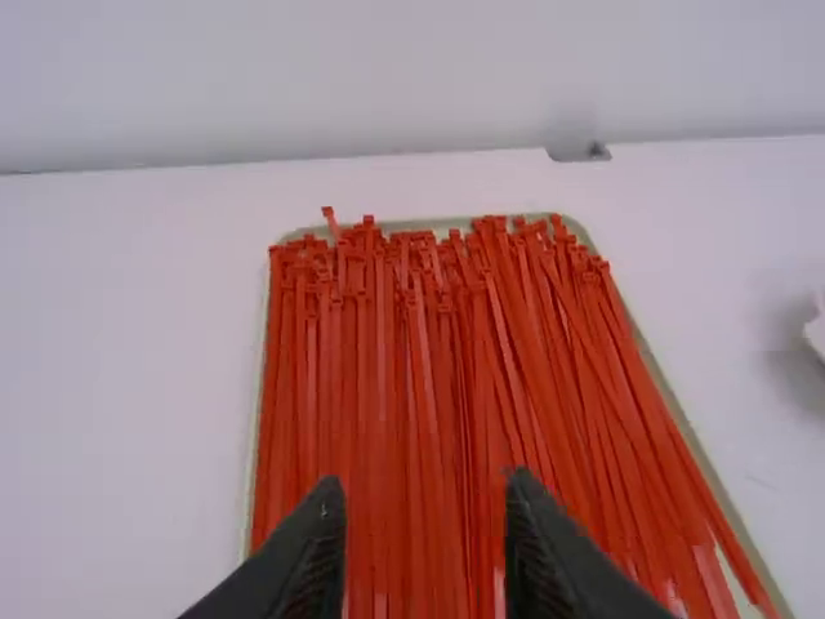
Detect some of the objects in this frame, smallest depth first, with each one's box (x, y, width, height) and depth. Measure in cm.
red zip tie: [405, 291, 32, 325], 24.0 cm
red zip tie: [250, 248, 32, 304], 25.9 cm
red zip tie: [266, 282, 30, 249], 27.1 cm
red zip tie: [375, 250, 31, 366], 29.1 cm
red zip tie: [303, 285, 18, 202], 29.8 cm
red zip tie: [471, 282, 24, 337], 31.2 cm
red zip tie: [317, 272, 21, 204], 31.7 cm
red zip tie: [293, 259, 22, 235], 31.8 cm
white object: [0, 137, 825, 482], 36.8 cm

